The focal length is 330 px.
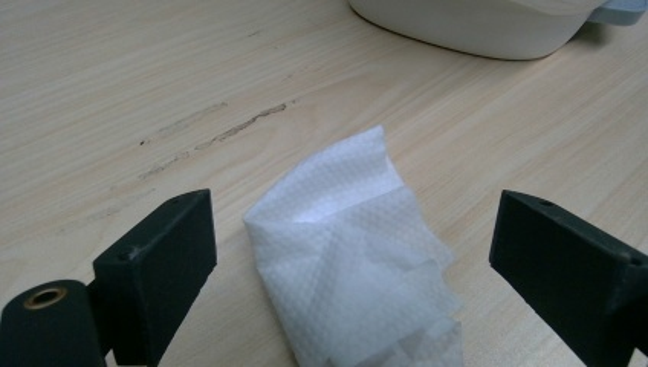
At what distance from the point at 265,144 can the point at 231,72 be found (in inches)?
2.78

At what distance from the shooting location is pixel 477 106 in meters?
0.213

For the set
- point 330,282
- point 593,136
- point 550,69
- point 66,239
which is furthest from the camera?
point 550,69

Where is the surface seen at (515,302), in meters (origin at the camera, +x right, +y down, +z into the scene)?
(0.085, 0.052, 0.146)

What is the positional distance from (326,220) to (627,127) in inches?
7.79

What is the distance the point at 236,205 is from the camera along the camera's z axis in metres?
0.172

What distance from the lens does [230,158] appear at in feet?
0.618

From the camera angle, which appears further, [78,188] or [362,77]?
[362,77]

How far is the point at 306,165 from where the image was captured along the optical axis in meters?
0.159

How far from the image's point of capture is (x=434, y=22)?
0.228 meters

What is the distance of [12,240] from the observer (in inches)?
6.32

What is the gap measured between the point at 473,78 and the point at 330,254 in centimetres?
16.5

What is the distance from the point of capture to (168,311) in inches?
2.78

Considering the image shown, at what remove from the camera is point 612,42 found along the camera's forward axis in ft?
0.823

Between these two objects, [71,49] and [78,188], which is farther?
[71,49]

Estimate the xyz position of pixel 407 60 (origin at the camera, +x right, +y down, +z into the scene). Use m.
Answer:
(0.060, -0.088, 0.237)

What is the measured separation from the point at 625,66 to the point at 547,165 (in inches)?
4.89

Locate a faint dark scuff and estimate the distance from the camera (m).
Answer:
[222,132], 0.199 m
